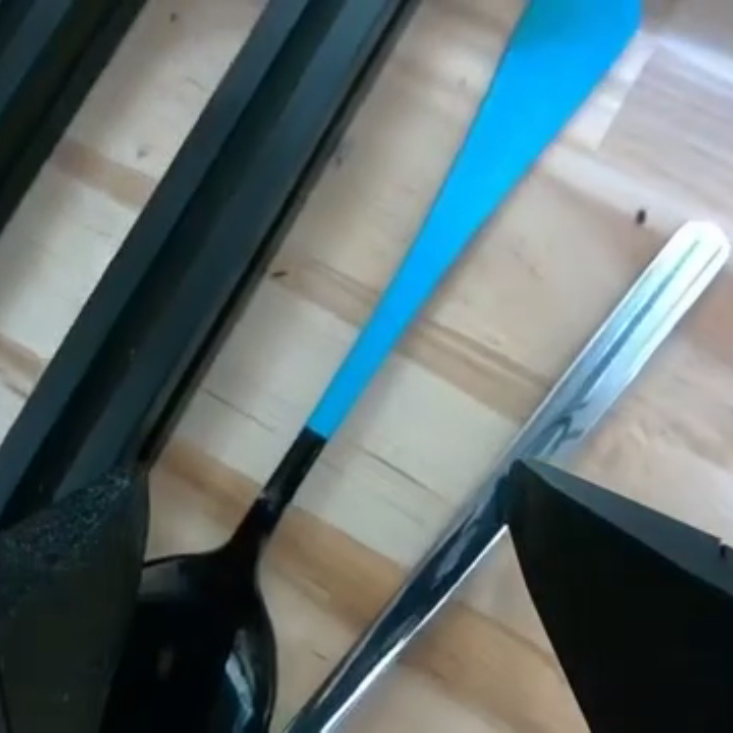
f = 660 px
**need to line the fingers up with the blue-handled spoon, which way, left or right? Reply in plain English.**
Looks like left.

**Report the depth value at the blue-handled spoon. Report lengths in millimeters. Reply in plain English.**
Close to 116 millimetres.

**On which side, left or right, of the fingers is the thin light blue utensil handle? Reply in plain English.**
Should be right.

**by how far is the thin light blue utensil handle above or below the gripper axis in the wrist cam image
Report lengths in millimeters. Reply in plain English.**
Go 74 millimetres up.

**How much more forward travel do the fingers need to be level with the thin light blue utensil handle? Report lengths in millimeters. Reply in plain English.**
Around 52 millimetres to go.

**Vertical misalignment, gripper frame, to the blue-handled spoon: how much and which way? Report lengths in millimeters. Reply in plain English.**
Looks like 36 millimetres down.

